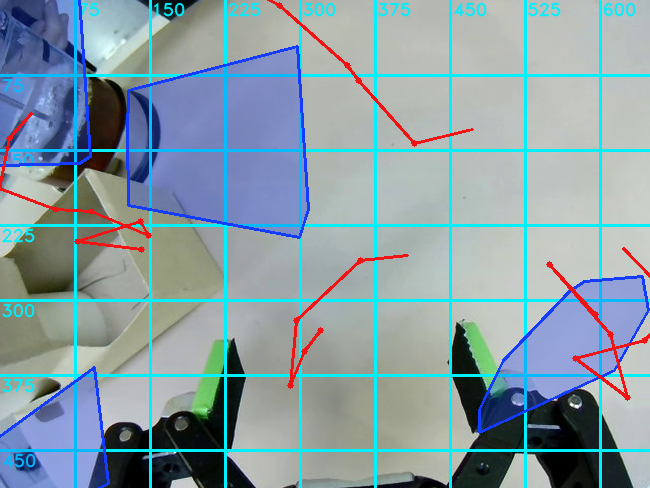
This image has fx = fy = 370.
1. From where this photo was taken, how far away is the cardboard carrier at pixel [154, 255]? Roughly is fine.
18cm.
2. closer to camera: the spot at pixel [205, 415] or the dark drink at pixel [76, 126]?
The spot at pixel [205, 415].
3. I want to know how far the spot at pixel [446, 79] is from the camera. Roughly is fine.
24cm.
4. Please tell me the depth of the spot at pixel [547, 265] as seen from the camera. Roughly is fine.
22cm.
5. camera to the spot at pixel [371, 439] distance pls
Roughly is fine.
23cm.
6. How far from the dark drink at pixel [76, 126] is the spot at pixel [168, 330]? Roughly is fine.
16cm.
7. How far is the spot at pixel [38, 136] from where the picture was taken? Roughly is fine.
17cm.
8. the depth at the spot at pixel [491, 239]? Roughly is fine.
23cm.
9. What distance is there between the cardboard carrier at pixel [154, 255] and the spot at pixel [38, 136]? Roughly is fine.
11cm.
